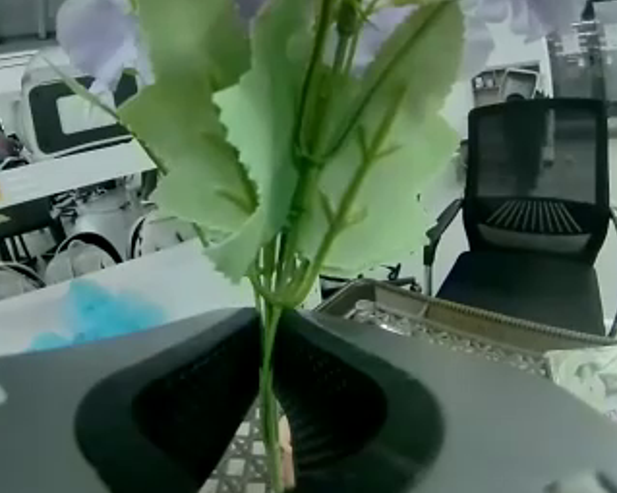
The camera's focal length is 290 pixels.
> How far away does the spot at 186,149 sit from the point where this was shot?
roughly 3.3 inches
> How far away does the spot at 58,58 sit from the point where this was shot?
roughly 15.0 inches
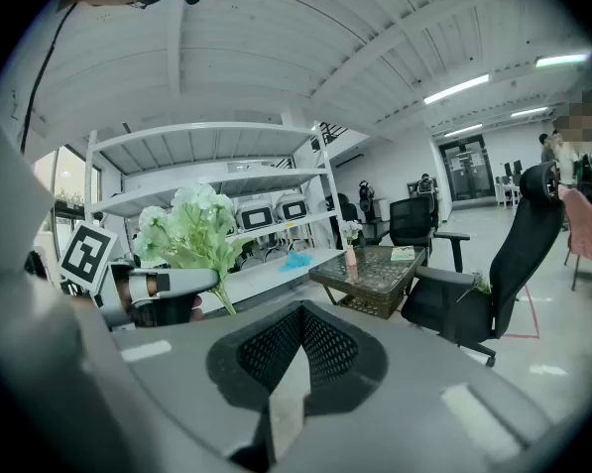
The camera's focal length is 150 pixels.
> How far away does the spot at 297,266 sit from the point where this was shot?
roughly 50.5 inches
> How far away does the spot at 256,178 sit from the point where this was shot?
roughly 45.8 inches
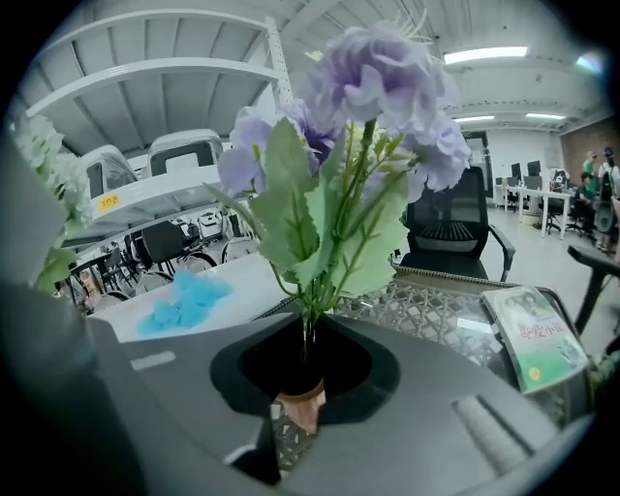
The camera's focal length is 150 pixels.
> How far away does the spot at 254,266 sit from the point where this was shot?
roughly 29.0 inches
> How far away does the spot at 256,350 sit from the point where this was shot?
roughly 2.3 inches
